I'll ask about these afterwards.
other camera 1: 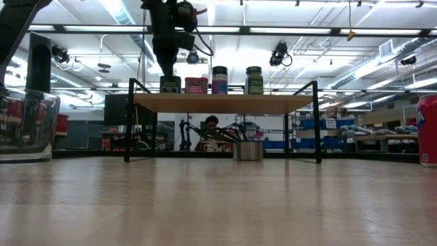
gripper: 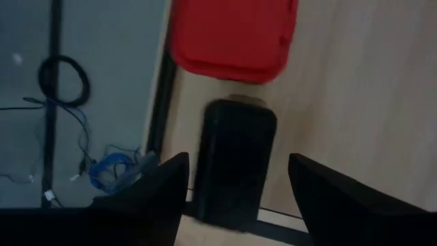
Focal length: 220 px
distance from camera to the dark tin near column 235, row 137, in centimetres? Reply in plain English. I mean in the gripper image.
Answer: The distance between the lens and the dark tin near column 235, row 137 is 9.8 centimetres.
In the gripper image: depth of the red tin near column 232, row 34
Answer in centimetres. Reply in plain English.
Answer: The camera's distance to the red tin near column 232, row 34 comes out to 8.3 centimetres.
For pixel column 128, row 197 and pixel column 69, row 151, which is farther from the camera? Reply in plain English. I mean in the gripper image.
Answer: Between pixel column 128, row 197 and pixel column 69, row 151, the object deeper in the scene is pixel column 69, row 151.
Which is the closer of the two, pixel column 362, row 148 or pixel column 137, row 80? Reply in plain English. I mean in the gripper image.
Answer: Of pixel column 137, row 80 and pixel column 362, row 148, the one nearer the lens is pixel column 362, row 148.
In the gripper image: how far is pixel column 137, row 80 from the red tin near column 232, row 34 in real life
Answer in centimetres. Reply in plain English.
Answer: The real-world distance between the red tin near column 232, row 34 and pixel column 137, row 80 is approximately 120.0 centimetres.
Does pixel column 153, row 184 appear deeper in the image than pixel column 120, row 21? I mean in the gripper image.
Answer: nope
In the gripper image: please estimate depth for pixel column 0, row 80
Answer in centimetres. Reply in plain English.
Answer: From the lens, pixel column 0, row 80 is about 131.0 centimetres away.
